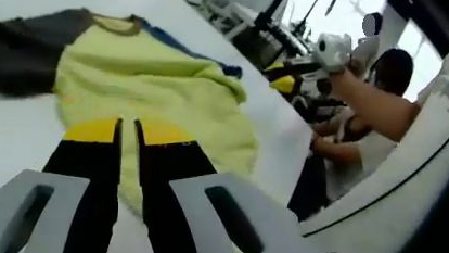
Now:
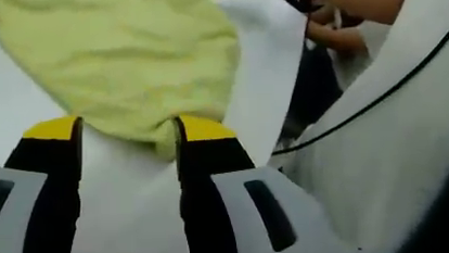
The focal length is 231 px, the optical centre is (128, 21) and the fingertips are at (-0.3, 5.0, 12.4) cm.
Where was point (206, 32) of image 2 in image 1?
[234, 142]
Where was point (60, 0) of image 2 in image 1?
[117, 87]
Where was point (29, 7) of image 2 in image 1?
[89, 87]
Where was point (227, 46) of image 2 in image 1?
[247, 156]
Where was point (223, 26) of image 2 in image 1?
[248, 139]
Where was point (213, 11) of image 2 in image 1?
[243, 124]
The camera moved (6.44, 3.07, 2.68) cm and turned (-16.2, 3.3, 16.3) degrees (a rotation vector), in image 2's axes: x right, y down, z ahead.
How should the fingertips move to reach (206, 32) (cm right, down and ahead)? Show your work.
Match in image 1: (234, 142)
Lens distortion: too large to triangulate
Depth by eye ~ 28.8 cm
Right of the camera ~ 10.2 cm
Down from the camera ~ 1.3 cm
From the fingertips = (right, down, depth) - fingertips = (10.2, 1.3, 28.8) - (-0.3, 5.0, 12.4) = (10.5, -3.7, 16.4) cm
Between the fingers? no
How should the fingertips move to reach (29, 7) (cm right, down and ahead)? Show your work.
Match in image 1: (89, 87)
Lens distortion: too large to triangulate
Depth by eye ~ 24.3 cm
Right of the camera ~ -11.0 cm
Down from the camera ~ -1.7 cm
From the fingertips = (right, down, depth) - fingertips = (-11.0, -1.7, 24.3) - (-0.3, 5.0, 12.4) = (-10.7, -6.7, 11.9) cm
Between the fingers? no
